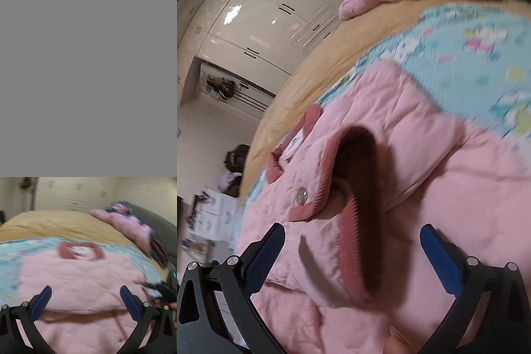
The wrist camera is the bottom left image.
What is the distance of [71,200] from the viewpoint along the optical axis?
182.5 centimetres

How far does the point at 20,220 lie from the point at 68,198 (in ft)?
5.95

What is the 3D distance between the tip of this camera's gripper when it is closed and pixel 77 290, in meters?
0.08

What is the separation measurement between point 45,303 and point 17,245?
0.46 m

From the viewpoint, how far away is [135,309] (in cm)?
6.8

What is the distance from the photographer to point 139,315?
58 mm

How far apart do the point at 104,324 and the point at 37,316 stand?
0.19 metres

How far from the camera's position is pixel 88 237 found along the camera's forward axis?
58.1 cm

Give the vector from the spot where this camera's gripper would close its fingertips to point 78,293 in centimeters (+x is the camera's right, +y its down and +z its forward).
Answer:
(-2.0, 3.6, 6.1)

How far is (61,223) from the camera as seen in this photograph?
693 mm

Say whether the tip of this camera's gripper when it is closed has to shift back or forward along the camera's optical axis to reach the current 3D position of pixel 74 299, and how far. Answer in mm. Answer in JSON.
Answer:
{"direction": "forward", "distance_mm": 49}

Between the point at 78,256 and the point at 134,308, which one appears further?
the point at 78,256

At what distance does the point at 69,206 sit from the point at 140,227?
208.8 centimetres

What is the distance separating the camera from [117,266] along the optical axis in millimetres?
313

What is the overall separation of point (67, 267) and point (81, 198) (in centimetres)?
253.4

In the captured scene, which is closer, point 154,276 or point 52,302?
point 52,302

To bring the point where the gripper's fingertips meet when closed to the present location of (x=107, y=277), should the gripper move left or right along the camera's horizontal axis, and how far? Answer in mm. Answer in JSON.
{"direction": "right", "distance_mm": 65}

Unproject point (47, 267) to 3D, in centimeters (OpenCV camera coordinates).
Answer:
(-11.9, 0.6, 22.8)

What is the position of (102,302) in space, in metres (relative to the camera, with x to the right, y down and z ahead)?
(0.037, 0.093, 0.195)

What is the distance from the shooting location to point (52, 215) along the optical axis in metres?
0.90

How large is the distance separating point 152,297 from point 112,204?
66.46 inches

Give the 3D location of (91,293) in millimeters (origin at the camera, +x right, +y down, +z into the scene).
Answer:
(7, 70, 202)

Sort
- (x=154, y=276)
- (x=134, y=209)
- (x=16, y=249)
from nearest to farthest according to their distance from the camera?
1. (x=16, y=249)
2. (x=154, y=276)
3. (x=134, y=209)

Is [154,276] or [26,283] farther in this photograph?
[154,276]

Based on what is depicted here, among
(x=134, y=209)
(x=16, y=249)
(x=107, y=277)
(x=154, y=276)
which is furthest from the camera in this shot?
(x=134, y=209)

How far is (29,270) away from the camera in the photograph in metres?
0.20

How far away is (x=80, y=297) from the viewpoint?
0.19 m
